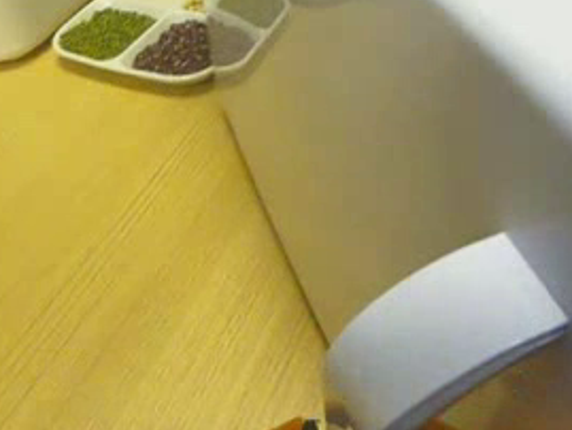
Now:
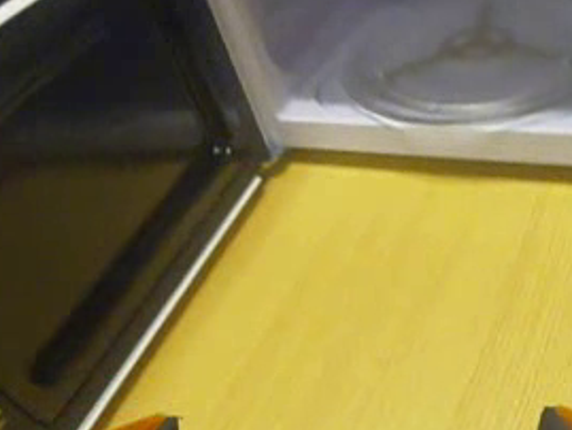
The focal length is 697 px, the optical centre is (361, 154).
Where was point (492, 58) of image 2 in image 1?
hidden
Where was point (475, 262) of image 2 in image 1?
hidden
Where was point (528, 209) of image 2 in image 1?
out of view
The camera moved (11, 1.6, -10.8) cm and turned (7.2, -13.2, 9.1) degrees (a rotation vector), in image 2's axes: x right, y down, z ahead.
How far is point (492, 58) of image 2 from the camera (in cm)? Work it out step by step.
Same point in image 1: hidden, so can't triangulate
Depth ≈ 51.4 cm
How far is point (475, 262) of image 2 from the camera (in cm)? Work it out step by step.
Same point in image 1: hidden, so can't triangulate
Depth ≈ 42.0 cm
